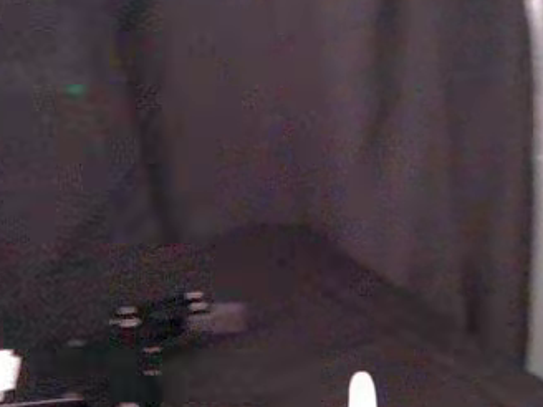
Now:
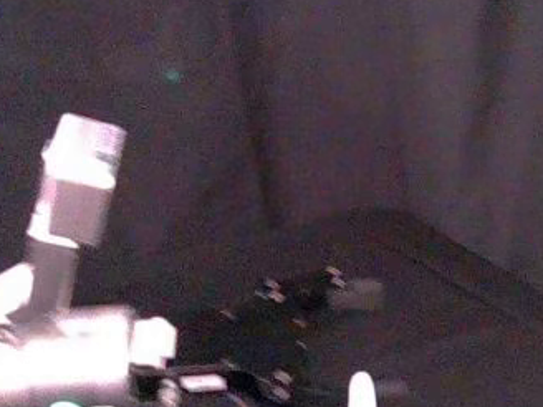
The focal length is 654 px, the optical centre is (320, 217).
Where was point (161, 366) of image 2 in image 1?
out of view
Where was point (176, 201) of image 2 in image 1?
[64, 218]
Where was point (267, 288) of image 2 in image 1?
[121, 316]
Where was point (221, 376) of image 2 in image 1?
out of view
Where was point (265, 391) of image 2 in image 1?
out of view
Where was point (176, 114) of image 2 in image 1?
[61, 129]
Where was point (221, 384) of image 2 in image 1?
out of view
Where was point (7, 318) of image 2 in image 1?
out of view
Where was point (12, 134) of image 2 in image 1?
out of view
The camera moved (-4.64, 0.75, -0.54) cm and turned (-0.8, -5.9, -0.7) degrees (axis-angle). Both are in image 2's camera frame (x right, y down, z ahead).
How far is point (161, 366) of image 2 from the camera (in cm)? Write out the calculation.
Match in image 1: out of view, so can't triangulate
Depth by eye ≈ 36.2 cm
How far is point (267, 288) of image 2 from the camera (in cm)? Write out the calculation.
Match in image 1: (121, 316)
Lens distortion: small
Without the rotation = (121, 316) rotated by (0.8, 5.9, 0.7) degrees = (192, 302)
Parallax in x = 192 − 267 = -75 px
Pixels from centre = 192 − 320 = -128 px
Depth = (focal length × move right − pixels from centre × move ahead) ÷ parallax = (654 × (-4.64) − (-128) × (-0.54)) ÷ (-75) = (-3034.56 − 69.12) ÷ (-75) = -3103.68 ÷ (-75) = 41.4 cm
